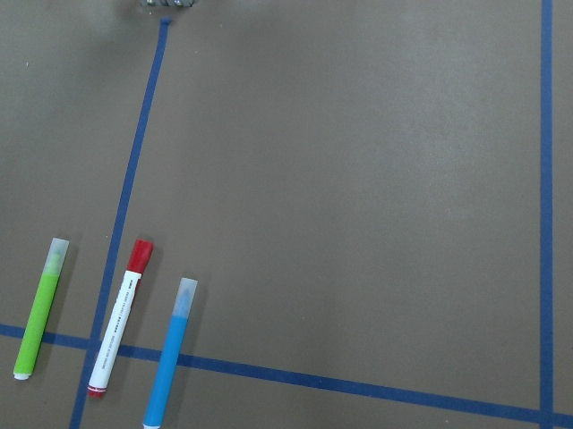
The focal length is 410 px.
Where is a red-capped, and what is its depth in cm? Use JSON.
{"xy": [141, 250], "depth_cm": 39.5}
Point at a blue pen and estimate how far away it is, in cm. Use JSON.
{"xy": [167, 362], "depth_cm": 36.4}
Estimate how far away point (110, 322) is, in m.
0.379
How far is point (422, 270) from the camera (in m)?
0.368
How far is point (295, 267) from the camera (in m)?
0.383
